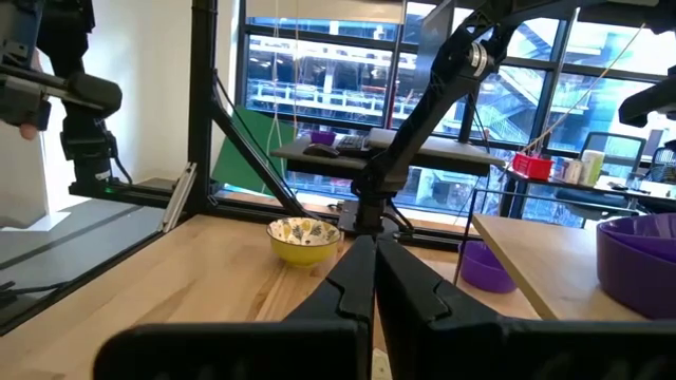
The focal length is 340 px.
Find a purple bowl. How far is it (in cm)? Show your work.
Location: (482, 270)
Endpoints: (464, 248), (498, 292)
Apparent size = sqrt((498 - 464)^2 + (292 - 248)^2) = 56 px
Actual size: about 9.4 cm
Depth = focal length * actual size / apparent size = 340 * 9.4 / 56 = 57.1 cm
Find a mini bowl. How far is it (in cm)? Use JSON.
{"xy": [303, 236], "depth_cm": 62.0}
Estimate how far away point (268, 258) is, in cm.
57.3
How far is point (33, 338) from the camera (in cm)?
34.0
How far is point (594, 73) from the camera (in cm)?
322.5
